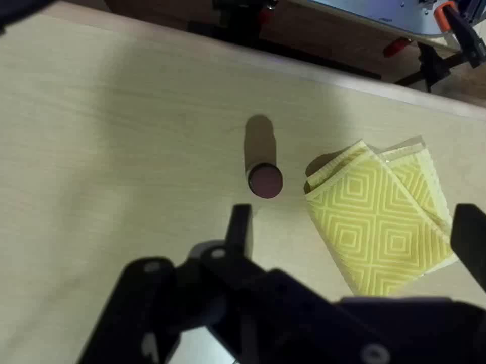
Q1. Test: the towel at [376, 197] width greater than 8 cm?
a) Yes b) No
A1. a)

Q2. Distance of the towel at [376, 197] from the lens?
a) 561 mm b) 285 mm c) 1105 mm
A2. a)

